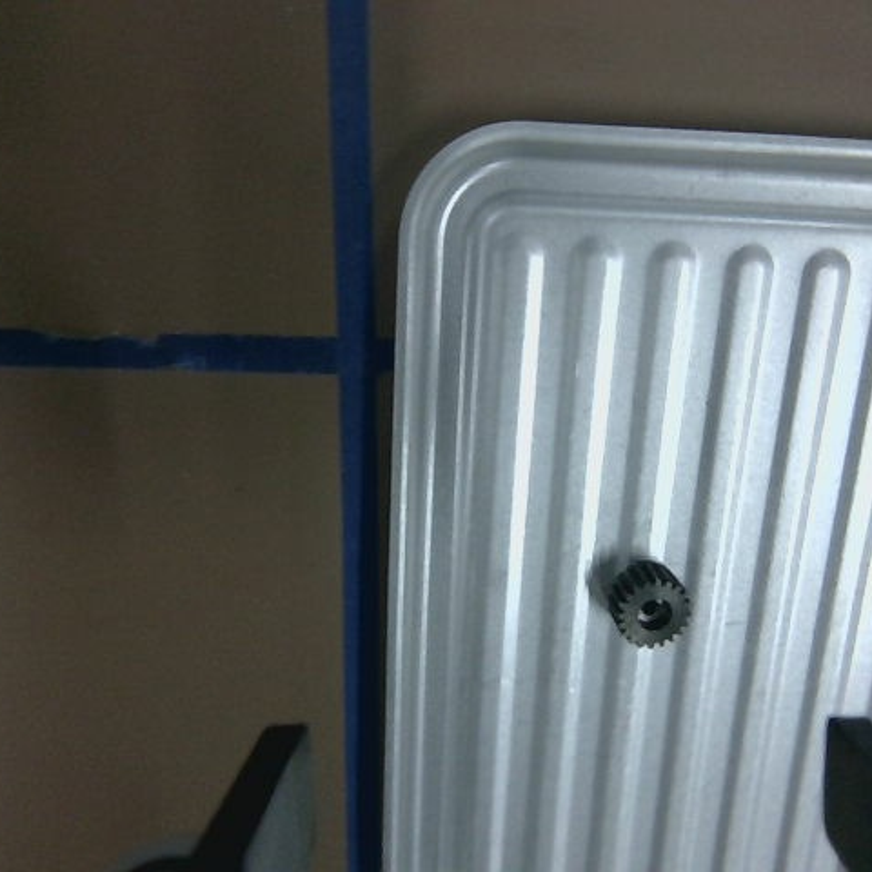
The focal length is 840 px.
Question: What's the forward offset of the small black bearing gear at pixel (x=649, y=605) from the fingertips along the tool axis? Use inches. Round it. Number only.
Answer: 3

